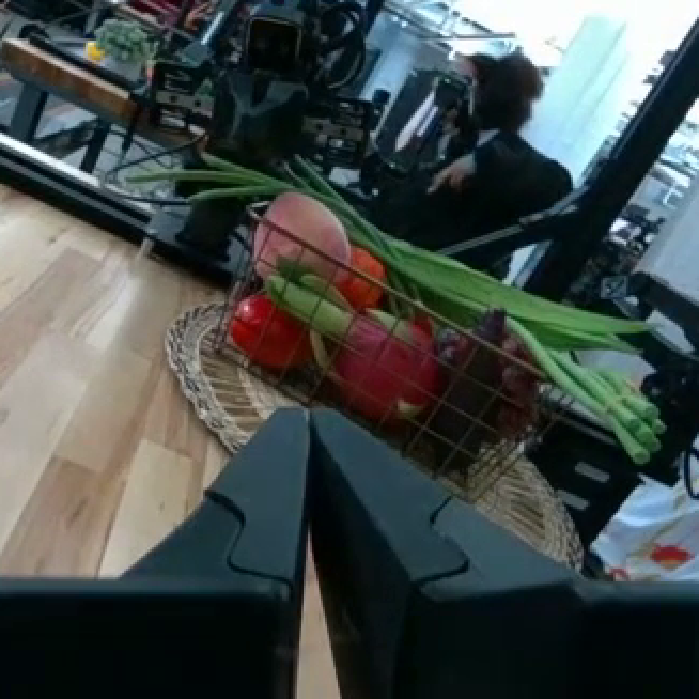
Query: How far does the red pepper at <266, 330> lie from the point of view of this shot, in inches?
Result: Roughly 22.8 in from the viewpoint.
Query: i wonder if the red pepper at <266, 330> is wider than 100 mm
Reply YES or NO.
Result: NO
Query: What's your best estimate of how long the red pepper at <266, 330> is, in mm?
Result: Probably 73 mm.
